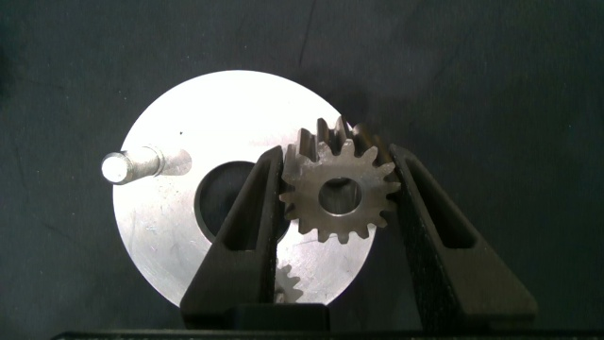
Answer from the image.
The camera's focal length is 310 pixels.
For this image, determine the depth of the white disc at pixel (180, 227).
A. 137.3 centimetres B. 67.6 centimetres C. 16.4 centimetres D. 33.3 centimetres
C.
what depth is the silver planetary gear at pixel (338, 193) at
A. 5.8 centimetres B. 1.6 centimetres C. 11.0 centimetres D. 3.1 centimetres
C.
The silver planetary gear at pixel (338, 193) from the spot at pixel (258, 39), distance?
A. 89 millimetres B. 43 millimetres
A.
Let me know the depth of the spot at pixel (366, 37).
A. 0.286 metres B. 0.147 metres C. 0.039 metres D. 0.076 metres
B.
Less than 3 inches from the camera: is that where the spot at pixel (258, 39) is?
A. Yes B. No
B.
